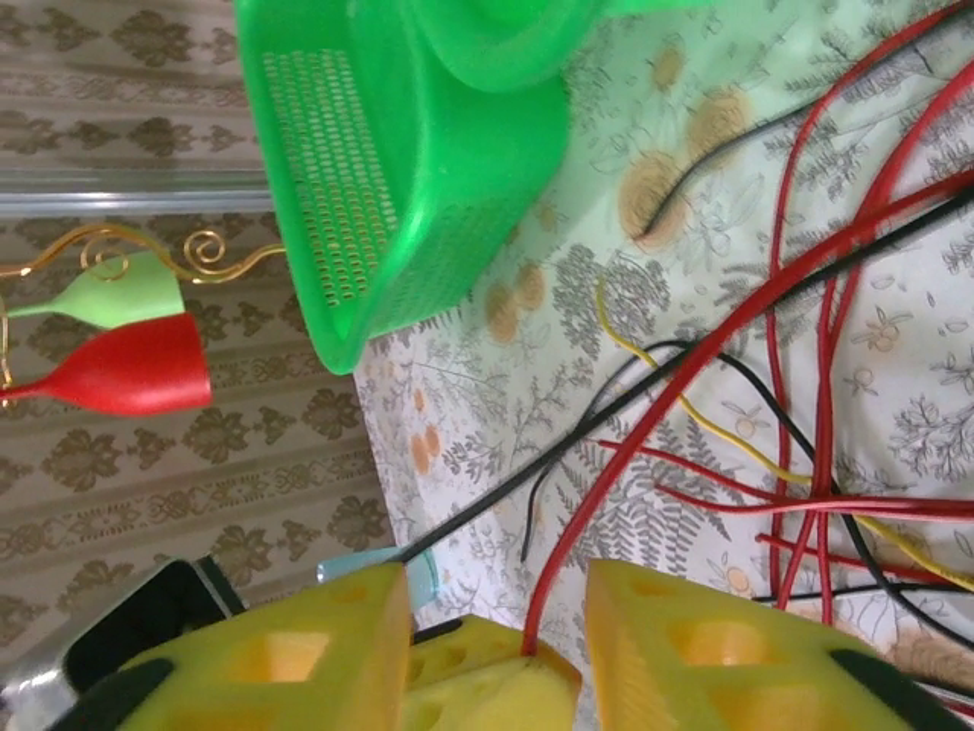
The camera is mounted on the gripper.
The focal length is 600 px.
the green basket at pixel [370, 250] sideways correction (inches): left: 4
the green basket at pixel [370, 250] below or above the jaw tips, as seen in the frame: above
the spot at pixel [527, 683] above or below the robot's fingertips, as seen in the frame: below
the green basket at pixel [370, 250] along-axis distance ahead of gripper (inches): 15
